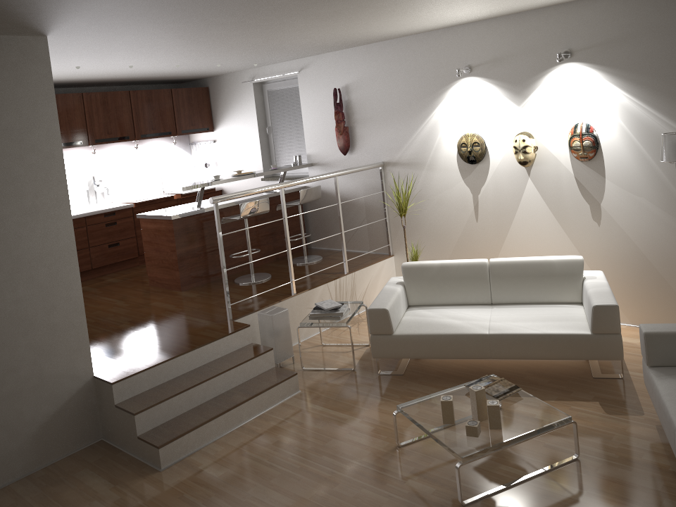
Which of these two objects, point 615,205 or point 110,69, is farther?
point 110,69

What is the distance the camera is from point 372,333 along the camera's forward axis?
15.9ft

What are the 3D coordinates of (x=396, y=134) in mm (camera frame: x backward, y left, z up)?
(-6536, -635, 1270)

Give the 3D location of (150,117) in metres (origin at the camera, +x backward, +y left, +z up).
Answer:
(-7.84, 2.44, 1.75)

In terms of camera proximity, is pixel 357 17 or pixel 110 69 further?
pixel 110 69

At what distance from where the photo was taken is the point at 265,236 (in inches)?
285

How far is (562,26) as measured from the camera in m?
5.09

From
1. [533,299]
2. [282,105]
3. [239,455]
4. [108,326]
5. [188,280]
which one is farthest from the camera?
[282,105]

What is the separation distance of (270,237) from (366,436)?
11.6ft

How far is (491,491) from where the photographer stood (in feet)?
11.4

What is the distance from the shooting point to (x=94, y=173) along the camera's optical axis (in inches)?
316

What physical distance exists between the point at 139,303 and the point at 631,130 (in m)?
4.77

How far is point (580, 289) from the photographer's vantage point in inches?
193

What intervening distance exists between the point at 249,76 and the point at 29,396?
4.97 m

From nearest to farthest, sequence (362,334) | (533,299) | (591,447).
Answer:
(591,447) < (533,299) < (362,334)

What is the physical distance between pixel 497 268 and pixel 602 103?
1.66 meters

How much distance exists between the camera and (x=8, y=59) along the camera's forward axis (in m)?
3.81

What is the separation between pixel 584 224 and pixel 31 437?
4.54 metres

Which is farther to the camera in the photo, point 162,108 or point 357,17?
point 162,108

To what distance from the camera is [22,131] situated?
3.93m

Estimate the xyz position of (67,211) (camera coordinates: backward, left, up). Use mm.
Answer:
(-4209, 1838, 286)

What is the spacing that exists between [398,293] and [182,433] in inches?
76.7

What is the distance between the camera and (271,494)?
3695mm
